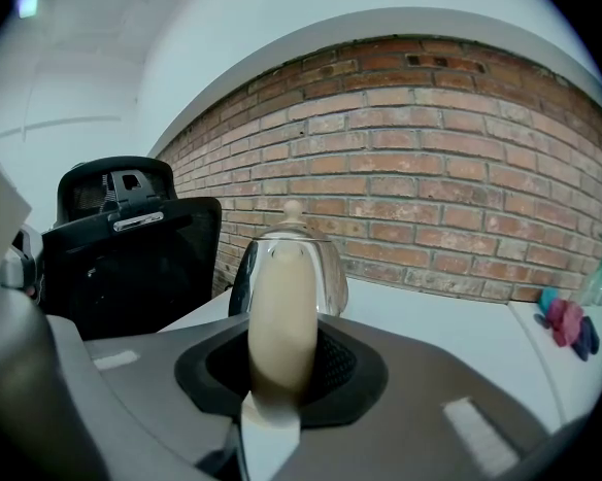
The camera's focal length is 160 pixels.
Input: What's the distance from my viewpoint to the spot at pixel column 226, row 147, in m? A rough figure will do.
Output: 0.58
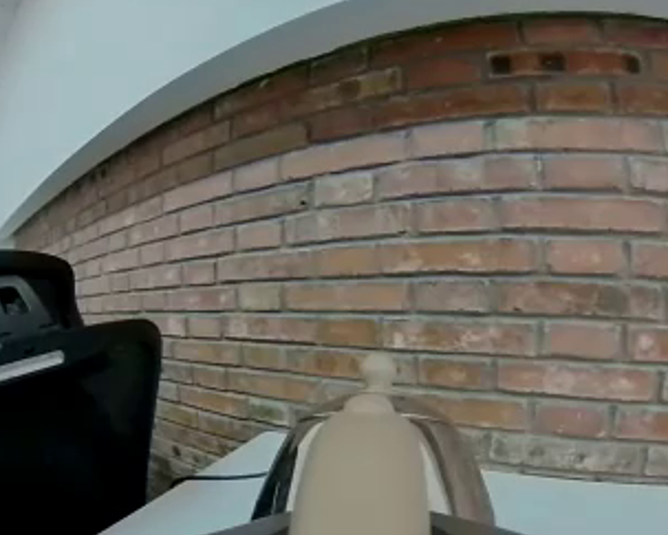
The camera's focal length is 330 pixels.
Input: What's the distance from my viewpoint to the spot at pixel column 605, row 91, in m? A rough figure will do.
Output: 0.38
